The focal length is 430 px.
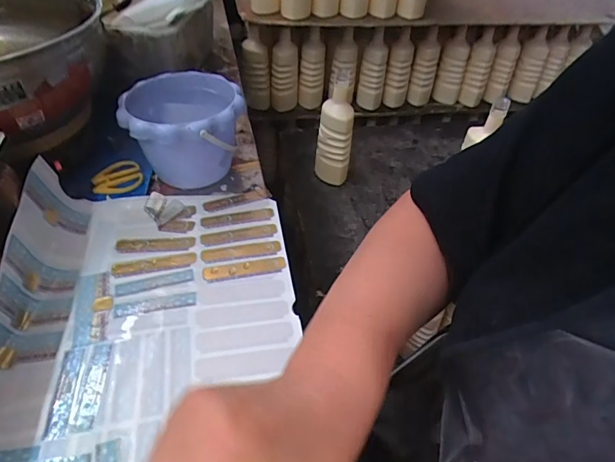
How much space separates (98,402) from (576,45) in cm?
167.4

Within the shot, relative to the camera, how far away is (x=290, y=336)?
16.94 inches

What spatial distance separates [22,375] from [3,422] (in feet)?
0.14

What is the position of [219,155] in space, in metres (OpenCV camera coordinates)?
(-0.113, -0.096, 0.555)

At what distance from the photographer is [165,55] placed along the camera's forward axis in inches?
26.59

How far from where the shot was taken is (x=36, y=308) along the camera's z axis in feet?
1.46

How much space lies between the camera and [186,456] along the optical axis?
16.7 cm

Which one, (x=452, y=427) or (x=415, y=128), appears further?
(x=415, y=128)

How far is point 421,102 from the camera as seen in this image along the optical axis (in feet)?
4.91

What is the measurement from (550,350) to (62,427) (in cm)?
37.4

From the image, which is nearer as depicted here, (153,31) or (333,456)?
(333,456)

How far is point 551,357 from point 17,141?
21.35 inches

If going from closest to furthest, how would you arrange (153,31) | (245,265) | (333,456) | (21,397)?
(333,456) → (21,397) → (245,265) → (153,31)

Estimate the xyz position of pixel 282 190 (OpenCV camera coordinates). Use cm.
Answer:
(-7.4, -12.0, 129.1)

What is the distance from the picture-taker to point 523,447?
0.21 metres

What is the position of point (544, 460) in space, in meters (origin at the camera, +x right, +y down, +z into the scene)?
(0.108, 0.105, 0.199)

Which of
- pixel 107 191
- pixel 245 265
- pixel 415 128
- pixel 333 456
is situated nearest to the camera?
pixel 333 456

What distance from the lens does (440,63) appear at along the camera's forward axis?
143.9cm

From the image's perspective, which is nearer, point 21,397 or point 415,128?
point 21,397

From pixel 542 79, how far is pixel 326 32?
78.4 centimetres

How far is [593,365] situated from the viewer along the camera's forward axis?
0.643 ft

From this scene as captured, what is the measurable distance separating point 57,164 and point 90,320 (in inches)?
9.98

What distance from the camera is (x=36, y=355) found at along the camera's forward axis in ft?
1.35
